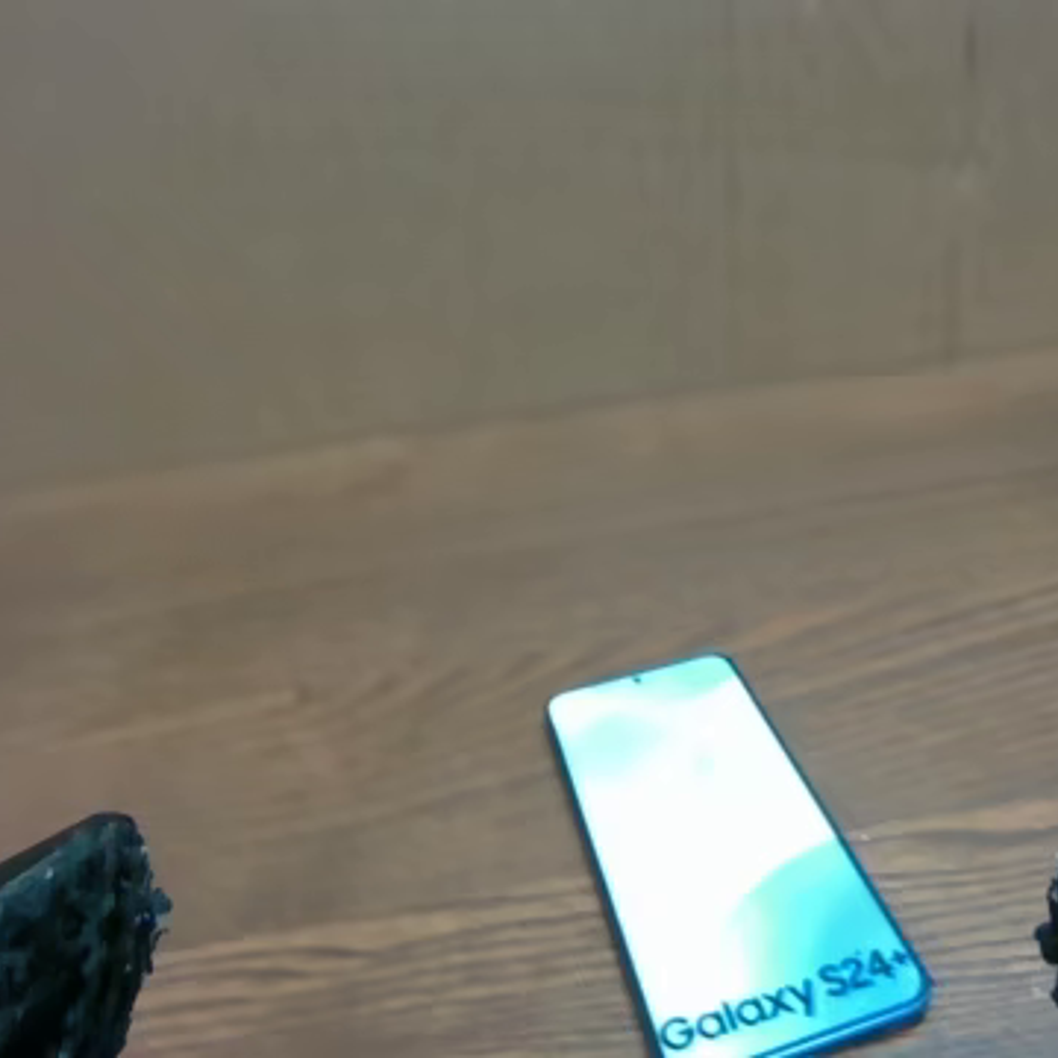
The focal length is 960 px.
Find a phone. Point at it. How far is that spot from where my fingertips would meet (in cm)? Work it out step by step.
Where the fingertips would meet: pixel (613, 869), depth ≈ 9.5 cm
Phone: pixel (774, 965), depth ≈ 25.8 cm
Ahead = object depth − fingertip depth = 25.8 − 9.5 = 16.3 cm
Right of the fingertips ≈ 4.2 cm
Down from the fingertips ≈ 8.4 cm
Distance = √(ahead² + right² + down²) = √(16.3² + 4.2² + 8.4²) = 18.8 cm
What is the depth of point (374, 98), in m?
0.509
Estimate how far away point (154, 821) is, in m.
0.338
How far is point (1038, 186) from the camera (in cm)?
58.5
